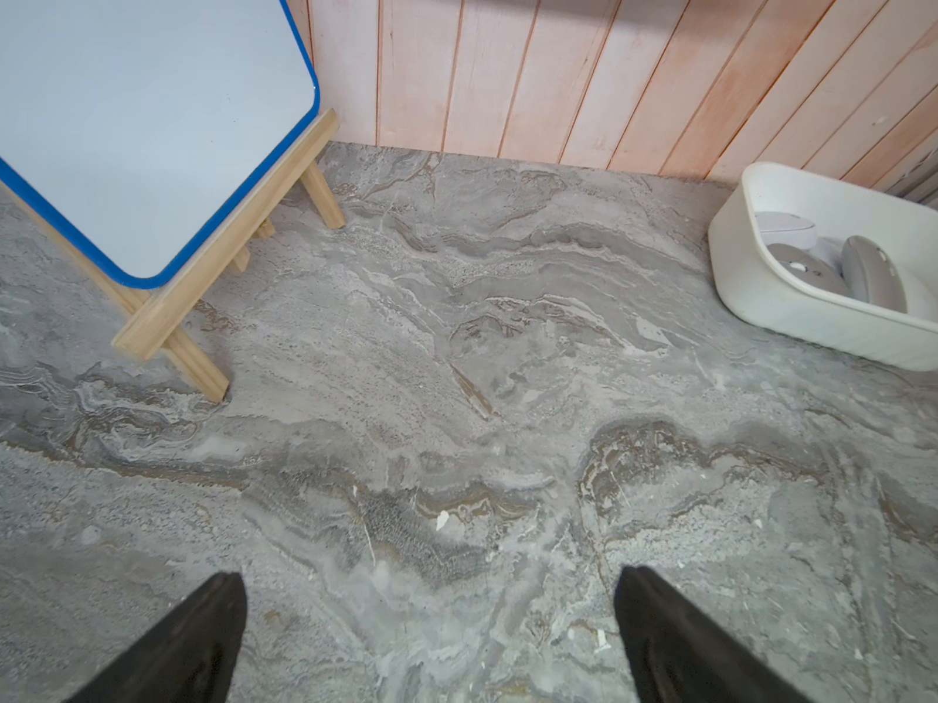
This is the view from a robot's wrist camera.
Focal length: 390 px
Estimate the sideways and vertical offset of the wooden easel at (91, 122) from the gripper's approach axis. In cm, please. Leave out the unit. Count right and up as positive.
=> -16.0, +9.8
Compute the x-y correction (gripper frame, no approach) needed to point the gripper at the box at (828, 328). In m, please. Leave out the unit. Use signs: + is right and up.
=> +0.351, -0.046
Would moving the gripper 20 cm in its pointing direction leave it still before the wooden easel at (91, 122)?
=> no
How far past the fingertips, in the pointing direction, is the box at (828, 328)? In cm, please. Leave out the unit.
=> 25.9
